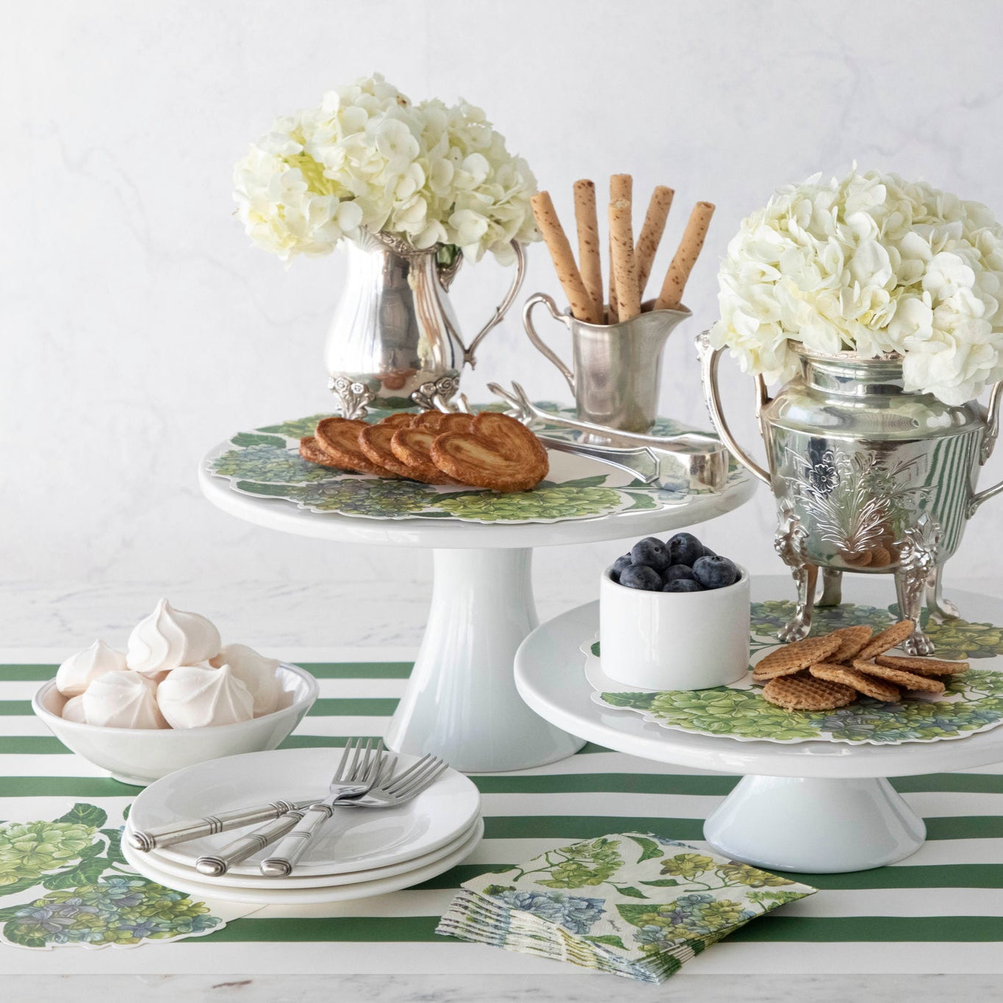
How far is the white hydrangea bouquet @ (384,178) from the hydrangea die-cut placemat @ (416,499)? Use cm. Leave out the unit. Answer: 19.6
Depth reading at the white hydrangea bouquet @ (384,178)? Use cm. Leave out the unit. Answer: 118.9
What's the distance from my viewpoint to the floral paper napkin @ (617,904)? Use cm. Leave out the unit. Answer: 99.8
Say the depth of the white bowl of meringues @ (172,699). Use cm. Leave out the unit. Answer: 112.0
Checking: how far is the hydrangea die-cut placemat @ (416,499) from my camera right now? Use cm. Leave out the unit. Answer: 111.6
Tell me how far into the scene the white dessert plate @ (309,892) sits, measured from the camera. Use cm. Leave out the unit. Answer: 98.5
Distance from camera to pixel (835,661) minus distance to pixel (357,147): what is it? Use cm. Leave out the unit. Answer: -17.2
